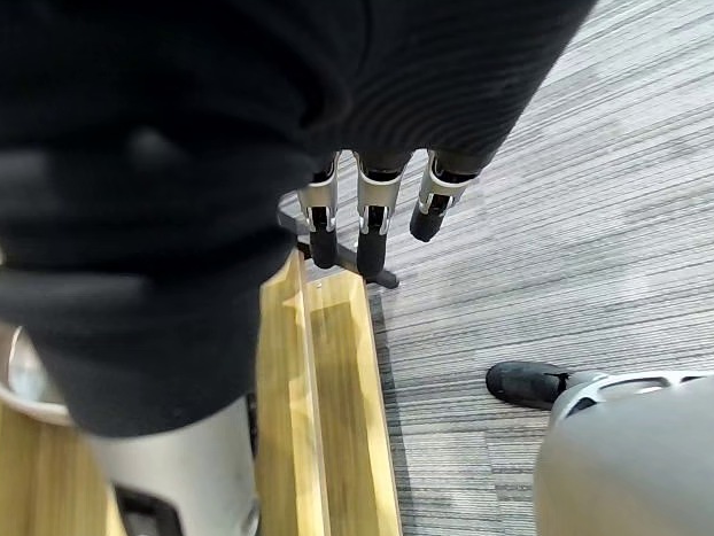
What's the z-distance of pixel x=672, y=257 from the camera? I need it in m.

Pixel x=672, y=257 sits about 0.46m away.

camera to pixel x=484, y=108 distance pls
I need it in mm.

67mm.

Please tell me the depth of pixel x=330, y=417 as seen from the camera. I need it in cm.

I'd say 51cm.

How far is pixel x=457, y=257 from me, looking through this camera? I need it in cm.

Approximately 59cm.

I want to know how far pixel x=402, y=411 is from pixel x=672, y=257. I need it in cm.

It comes to 44cm.

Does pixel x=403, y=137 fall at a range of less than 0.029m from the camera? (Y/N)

N.

